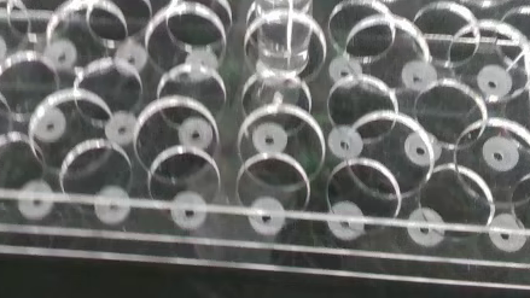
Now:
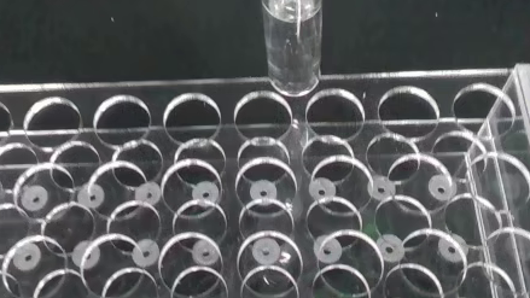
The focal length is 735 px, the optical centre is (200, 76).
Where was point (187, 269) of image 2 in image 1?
[171, 149]
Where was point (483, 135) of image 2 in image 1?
out of view
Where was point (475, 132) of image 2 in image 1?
out of view
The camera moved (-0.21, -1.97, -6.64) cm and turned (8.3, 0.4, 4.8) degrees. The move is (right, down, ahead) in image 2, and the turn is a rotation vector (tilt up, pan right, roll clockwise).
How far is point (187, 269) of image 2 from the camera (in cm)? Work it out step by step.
Match in image 1: (171, 149)
Lens distortion: small
Without the rotation = (171, 149) rotated by (-8.3, -0.4, -4.8) degrees = (176, 261)
Shift in x = 176 − 187 = -11 px
Pixels from centre = 176 − 200 = -24 px
Depth = (focal length × move right − pixels from centre × move ahead) ÷ shift = (735 × (-0.21) − (-24) × (-6.64)) ÷ (-11) = (-154.35 − 159.36) ÷ (-11) = -313.71 ÷ (-11) = 28.5 cm
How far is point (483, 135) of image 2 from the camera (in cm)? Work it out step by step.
Match in image 1: out of view, so can't triangulate
Depth by eye ≈ 30.8 cm
